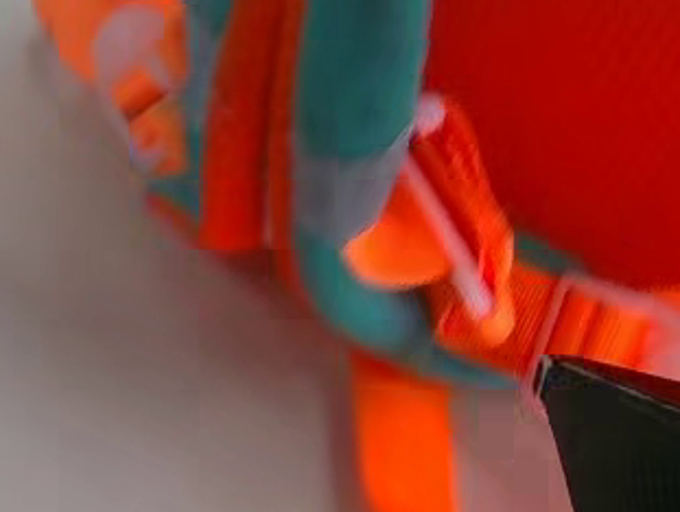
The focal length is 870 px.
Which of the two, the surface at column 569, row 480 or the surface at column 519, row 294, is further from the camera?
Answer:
The surface at column 519, row 294.
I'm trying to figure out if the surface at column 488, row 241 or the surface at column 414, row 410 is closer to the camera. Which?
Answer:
The surface at column 488, row 241.
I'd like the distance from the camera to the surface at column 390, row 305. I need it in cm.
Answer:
14.9 cm.
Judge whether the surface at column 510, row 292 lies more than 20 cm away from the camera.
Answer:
No.
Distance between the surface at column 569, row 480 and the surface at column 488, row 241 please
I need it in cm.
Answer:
4.9 cm.
